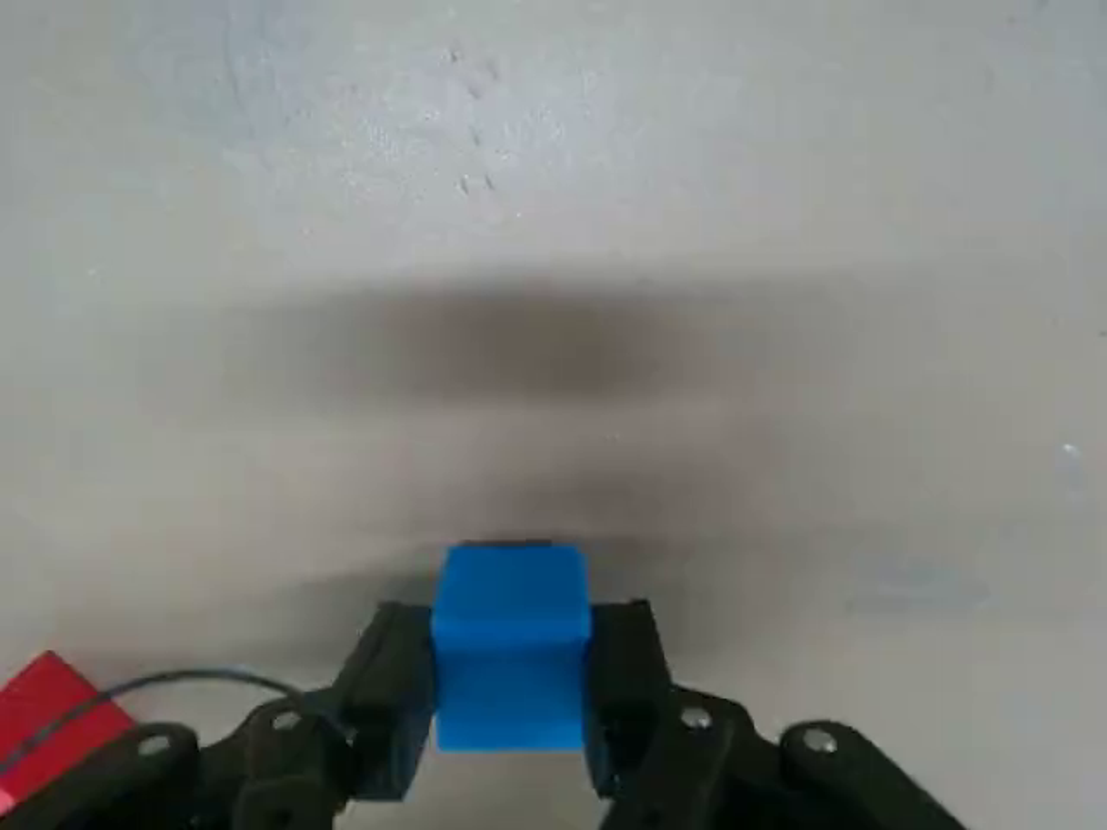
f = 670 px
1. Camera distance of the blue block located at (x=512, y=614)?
5.0in
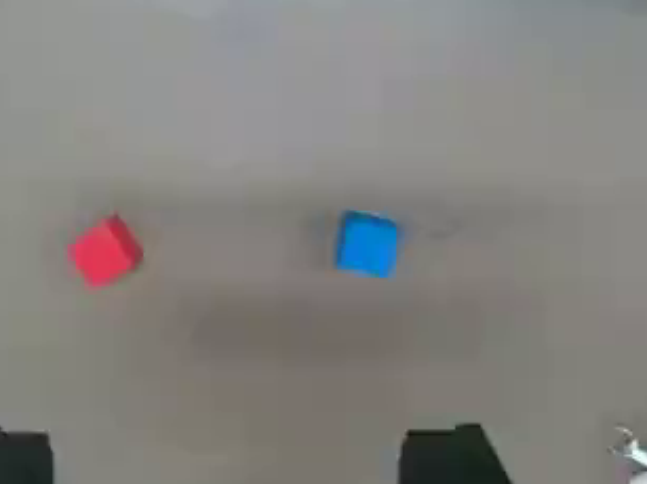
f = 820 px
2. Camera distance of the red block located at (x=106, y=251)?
22.2in
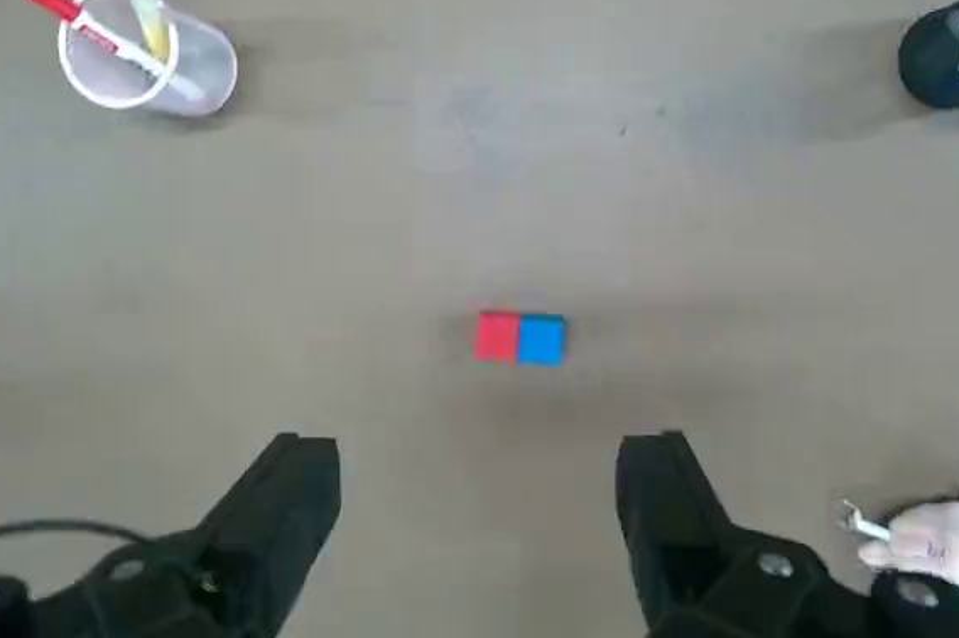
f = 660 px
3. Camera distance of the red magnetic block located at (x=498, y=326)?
21.0in
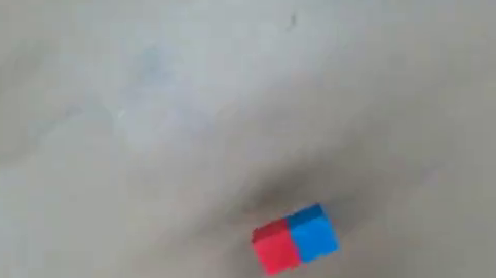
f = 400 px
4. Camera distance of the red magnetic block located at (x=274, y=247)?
13.9in
